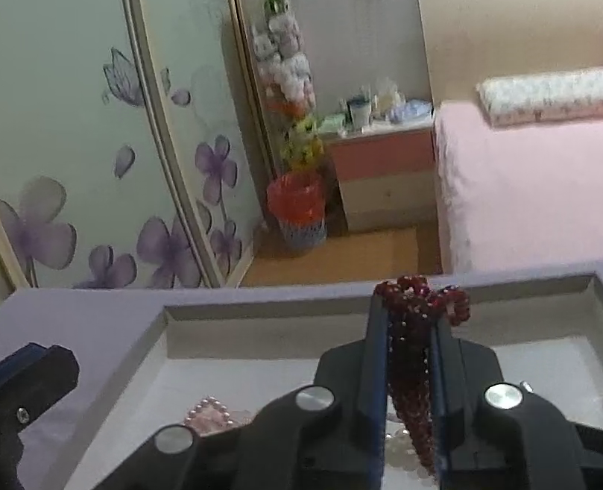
Q: Can you see whether point <442, 40> or point <442, 384> is farther from the camera?
A: Point <442, 40>, by depth.
Q: How far away does point <400, 250> sit from the point where this was shot?
A: Looks like 1.85 m.
Q: distance from camera to point <515, 349>?
A: It's 0.26 m away.
